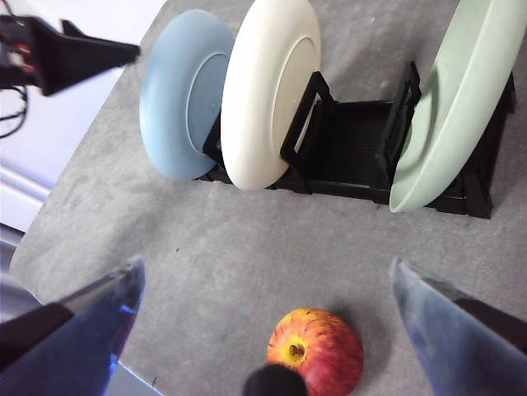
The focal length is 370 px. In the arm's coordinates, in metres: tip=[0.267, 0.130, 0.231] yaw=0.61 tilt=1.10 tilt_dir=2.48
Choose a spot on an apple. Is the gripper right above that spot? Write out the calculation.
Apple: pixel (314, 342)
Spot straight below the gripper: (410, 382)
Offset right in the image: about -0.052 m
Offset up in the image: about 0.020 m
Image right, in the arm's axes = (cos(yaw), sin(yaw)) = (cos(0.61), sin(0.61)) = (0.820, 0.573)
Image up, in the arm's axes = (-sin(yaw), cos(yaw)) = (-0.573, 0.820)
Move = offset right * image right + offset up * image up = -0.052 * (0.820, 0.573) + 0.020 * (-0.573, 0.820) = (-0.054, -0.013) m
New position = tip + move = (0.267, 0.130) + (-0.054, -0.013) = (0.213, 0.117) m
Distance to move = sqrt((-0.054)^2 + (-0.013)^2) = 0.056 m
Lined up (within 0.02 m)? 0.056 >= 0.02, so no
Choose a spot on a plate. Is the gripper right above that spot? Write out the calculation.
Plate: pixel (275, 58)
Spot straight below the gripper: (410, 382)
Offset right in the image: about -0.021 m
Offset up in the image: about 0.210 m
Image right, in the arm's axes = (cos(yaw), sin(yaw)) = (cos(0.61), sin(0.61)) = (0.820, 0.573)
Image up, in the arm's axes = (-sin(yaw), cos(yaw)) = (-0.573, 0.820)
Move = offset right * image right + offset up * image up = -0.021 * (0.820, 0.573) + 0.210 * (-0.573, 0.820) = (-0.138, 0.160) m
New position = tip + move = (0.267, 0.130) + (-0.138, 0.160) = (0.129, 0.290) m
Distance to move = sqrt((-0.138)^2 + 0.160^2) = 0.211 m
Lined up (within 0.02 m)? 0.211 >= 0.02, so no
